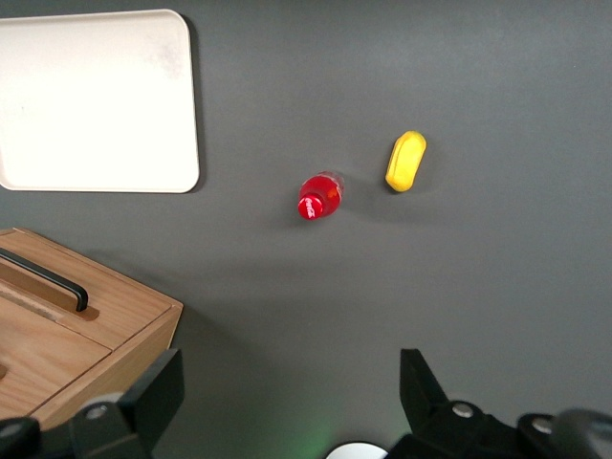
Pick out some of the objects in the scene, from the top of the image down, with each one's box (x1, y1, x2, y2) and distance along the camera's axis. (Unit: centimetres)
1. white tray: [0, 10, 199, 192]; 57.8 cm
2. red bottle: [297, 171, 344, 220]; 39.3 cm
3. wooden box: [0, 229, 183, 429]; 48.7 cm

